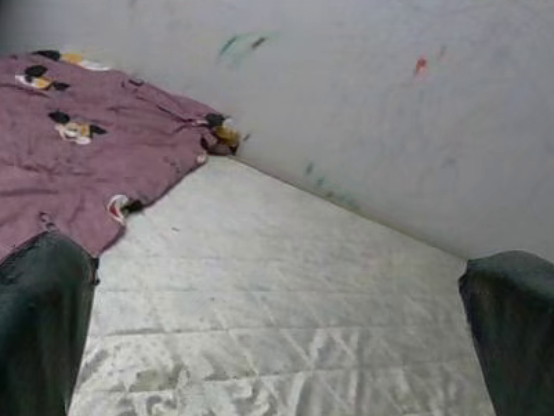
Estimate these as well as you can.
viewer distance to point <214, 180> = 1272 millimetres
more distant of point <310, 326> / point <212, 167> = point <212, 167>
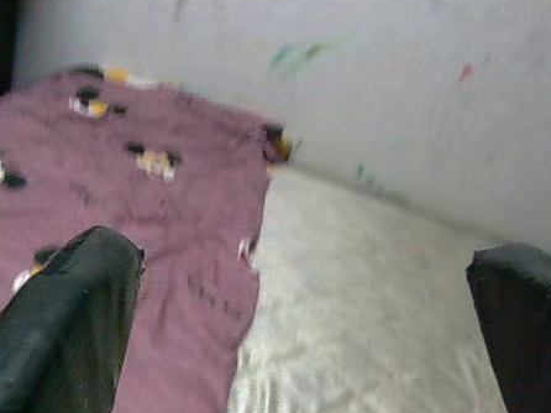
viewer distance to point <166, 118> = 1185 millimetres
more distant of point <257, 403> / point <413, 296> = point <413, 296>
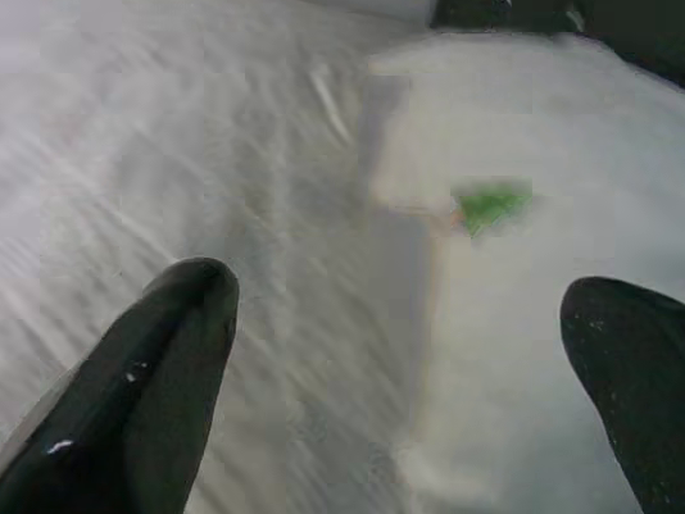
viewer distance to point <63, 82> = 567 millimetres
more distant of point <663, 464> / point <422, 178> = point <422, 178>
